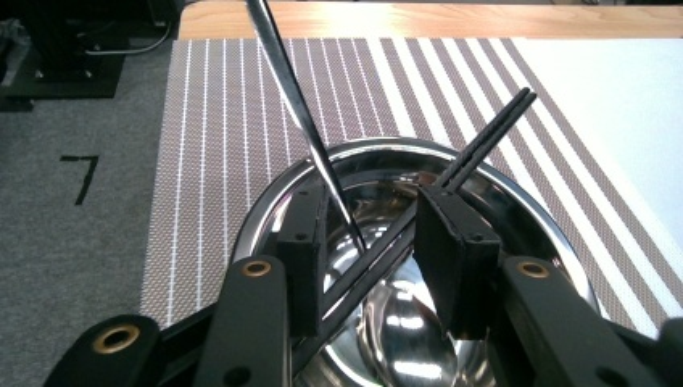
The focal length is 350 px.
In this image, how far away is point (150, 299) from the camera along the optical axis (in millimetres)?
166

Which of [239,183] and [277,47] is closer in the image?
[277,47]

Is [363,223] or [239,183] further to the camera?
[239,183]

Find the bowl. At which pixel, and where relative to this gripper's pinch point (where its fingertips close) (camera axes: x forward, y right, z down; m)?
(514, 210), offset (0.042, 0.068, 0.000)

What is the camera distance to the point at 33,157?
0.965 m

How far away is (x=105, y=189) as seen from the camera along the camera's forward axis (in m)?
0.929

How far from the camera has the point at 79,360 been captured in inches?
2.03

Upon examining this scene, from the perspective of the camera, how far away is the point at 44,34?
1.026 metres

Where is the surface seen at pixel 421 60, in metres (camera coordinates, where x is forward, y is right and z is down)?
(0.286, 0.065, -0.109)

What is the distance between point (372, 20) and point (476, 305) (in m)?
0.326

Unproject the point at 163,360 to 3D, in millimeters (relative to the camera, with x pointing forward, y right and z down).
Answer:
(61, -31, 29)

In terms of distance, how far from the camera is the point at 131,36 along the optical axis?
4.090 ft

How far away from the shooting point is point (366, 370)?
0.151 metres

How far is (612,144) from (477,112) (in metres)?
0.102

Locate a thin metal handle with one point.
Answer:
[293, 97]

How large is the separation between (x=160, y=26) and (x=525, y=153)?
1401mm

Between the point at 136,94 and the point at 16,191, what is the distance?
42.1cm

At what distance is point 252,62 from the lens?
10.35 inches

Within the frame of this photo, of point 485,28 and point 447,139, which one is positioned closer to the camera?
point 447,139
